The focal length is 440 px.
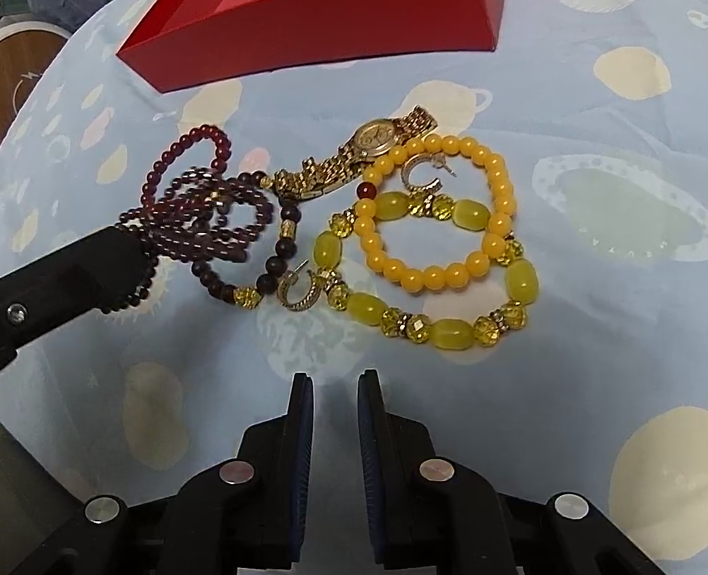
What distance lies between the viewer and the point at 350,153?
176mm

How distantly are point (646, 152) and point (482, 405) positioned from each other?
0.107 metres

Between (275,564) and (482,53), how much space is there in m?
0.200

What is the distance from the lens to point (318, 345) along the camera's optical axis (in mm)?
155

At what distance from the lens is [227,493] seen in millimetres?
71

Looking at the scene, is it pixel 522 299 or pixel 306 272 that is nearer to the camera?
pixel 522 299

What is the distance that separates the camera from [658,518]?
0.295 feet

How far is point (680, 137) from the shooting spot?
122mm

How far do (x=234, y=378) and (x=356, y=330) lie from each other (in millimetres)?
53

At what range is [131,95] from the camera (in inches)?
11.96

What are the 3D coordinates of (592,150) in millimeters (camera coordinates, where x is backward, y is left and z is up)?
(-136, -87, 49)

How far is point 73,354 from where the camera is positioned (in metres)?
0.217

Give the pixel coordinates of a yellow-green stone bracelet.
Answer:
(432, 299)

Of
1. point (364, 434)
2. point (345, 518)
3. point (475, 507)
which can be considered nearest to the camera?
point (475, 507)

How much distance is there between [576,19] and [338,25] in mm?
114

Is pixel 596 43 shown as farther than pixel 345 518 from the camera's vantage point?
Yes

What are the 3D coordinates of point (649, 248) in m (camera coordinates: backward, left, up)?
(-0.118, -0.095, 0.012)

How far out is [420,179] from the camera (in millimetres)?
162
